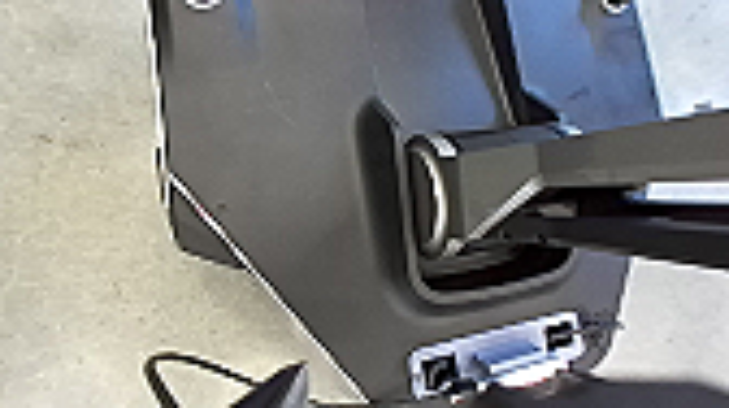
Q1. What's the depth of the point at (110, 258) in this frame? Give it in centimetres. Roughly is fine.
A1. 64cm

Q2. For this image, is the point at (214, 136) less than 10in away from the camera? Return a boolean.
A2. false

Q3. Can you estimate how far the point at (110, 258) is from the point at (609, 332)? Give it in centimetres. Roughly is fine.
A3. 74cm

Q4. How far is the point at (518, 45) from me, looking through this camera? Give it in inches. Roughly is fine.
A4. 20in

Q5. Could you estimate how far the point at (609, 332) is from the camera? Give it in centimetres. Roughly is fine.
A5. 49cm

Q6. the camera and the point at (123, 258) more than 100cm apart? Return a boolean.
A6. false

